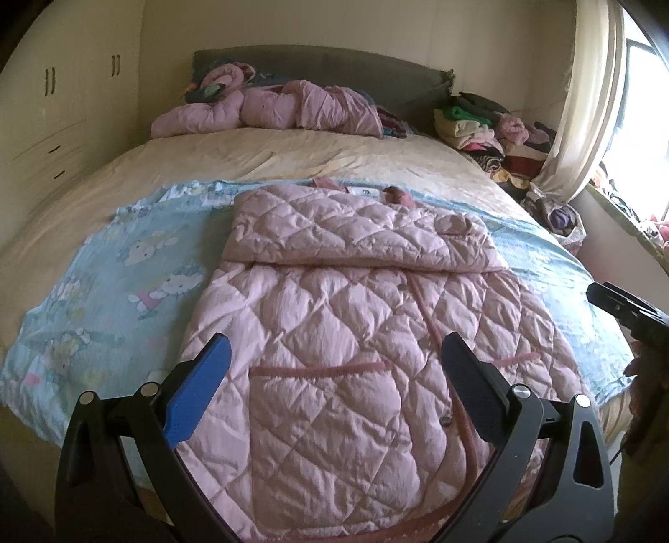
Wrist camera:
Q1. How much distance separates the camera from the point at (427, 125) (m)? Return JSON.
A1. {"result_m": 1.763}

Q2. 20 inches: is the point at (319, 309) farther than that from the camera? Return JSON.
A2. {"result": false}

